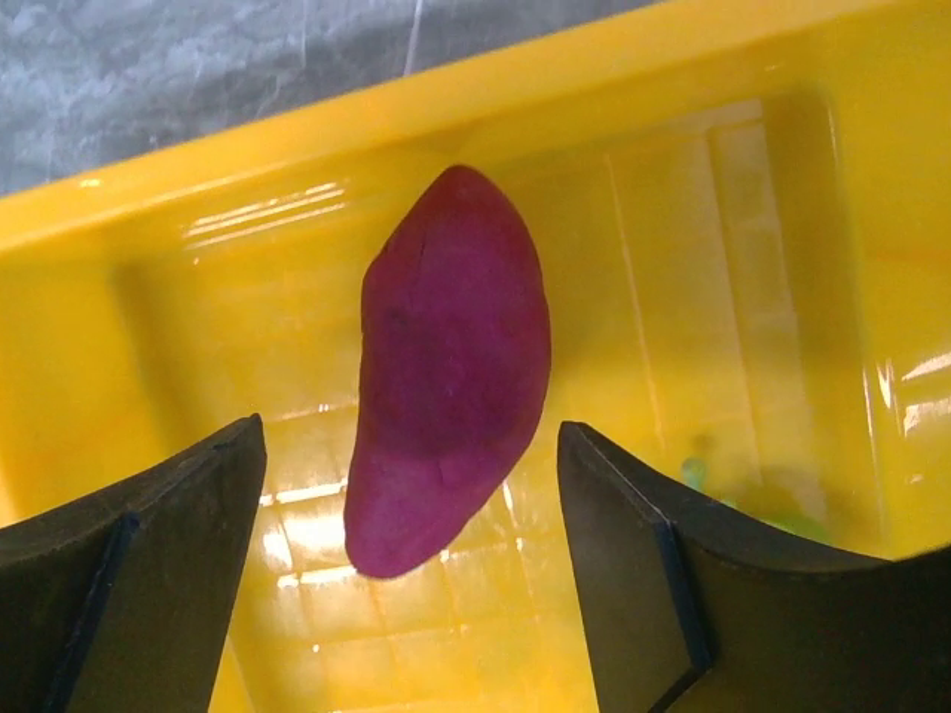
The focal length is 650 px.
Q1. For the yellow tray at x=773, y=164, what's the left/right correction for the gripper?
A1. 98 millimeters right.

Q2. How far in front of the tool tip does the yellow tray sit along the gripper's axis, ignoring sideways offset?
A2. 71 millimeters.

